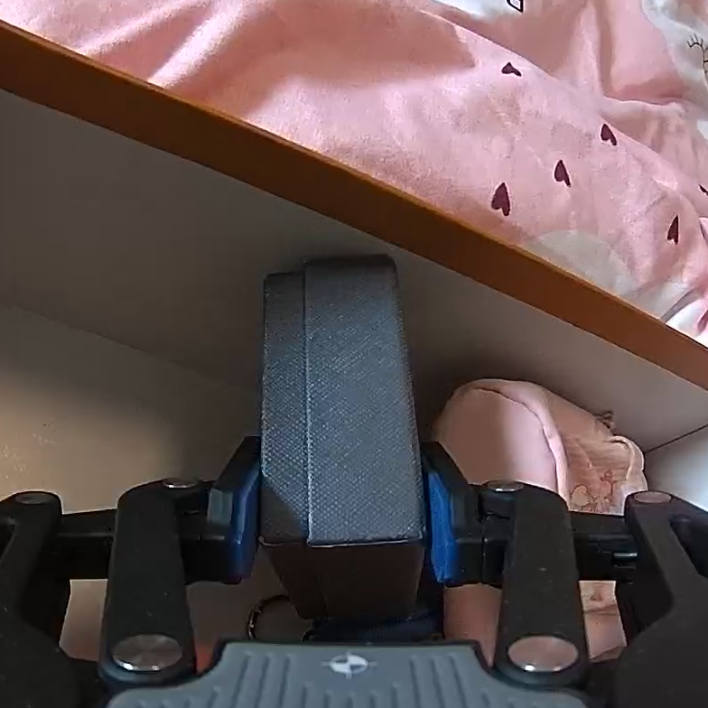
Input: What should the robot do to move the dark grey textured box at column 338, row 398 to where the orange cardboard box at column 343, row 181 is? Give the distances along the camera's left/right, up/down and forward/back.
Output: right by 0.1 centimeters, then up by 4.7 centimeters, then forward by 1.0 centimeters
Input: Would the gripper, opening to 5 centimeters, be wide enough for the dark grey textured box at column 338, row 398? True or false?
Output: true
